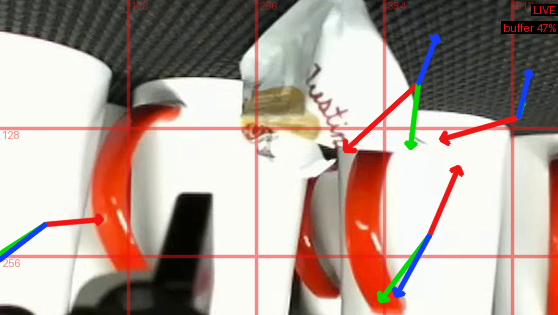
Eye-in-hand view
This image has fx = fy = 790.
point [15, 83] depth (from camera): 30 cm
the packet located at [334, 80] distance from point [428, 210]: 14 cm
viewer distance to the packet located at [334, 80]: 24 cm
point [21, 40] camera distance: 30 cm
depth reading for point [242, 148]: 34 cm
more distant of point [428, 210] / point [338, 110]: point [428, 210]
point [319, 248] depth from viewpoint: 43 cm
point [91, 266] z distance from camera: 34 cm
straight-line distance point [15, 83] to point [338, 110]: 13 cm
